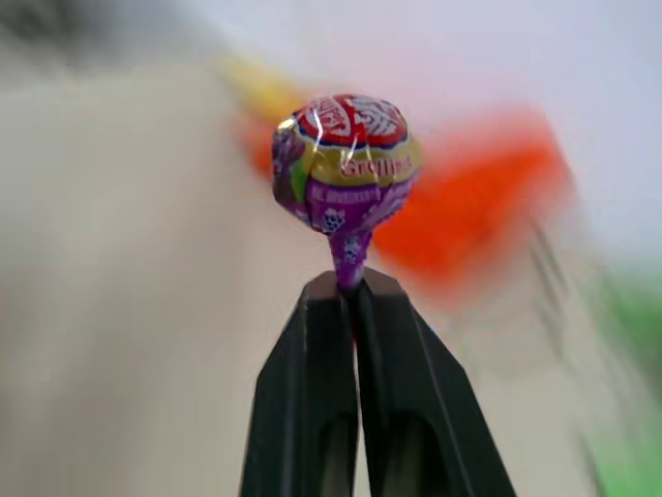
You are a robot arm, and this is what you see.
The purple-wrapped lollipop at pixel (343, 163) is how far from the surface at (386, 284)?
27 millimeters
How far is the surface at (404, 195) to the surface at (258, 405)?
49 millimeters
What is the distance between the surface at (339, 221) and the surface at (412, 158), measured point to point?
20 millimeters
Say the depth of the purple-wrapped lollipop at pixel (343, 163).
80 millimeters
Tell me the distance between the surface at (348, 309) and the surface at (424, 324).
14 millimeters
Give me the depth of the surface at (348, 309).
77 millimeters
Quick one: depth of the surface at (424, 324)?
75 millimeters
